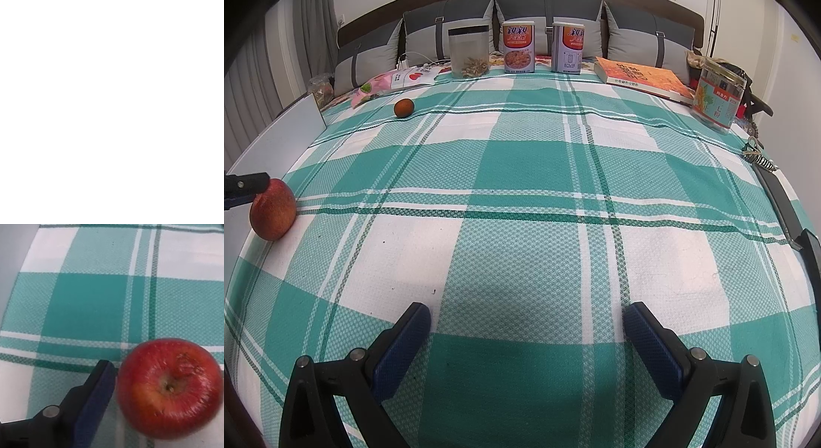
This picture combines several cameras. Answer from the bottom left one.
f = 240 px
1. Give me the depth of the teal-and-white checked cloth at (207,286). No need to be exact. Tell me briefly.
It's roughly 212 mm from the lens.
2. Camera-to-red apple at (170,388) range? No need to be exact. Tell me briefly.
I'd estimate 127 mm.
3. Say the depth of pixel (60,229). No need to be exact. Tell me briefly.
Around 275 mm.
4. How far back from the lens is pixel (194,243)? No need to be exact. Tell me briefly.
The depth is 239 mm.
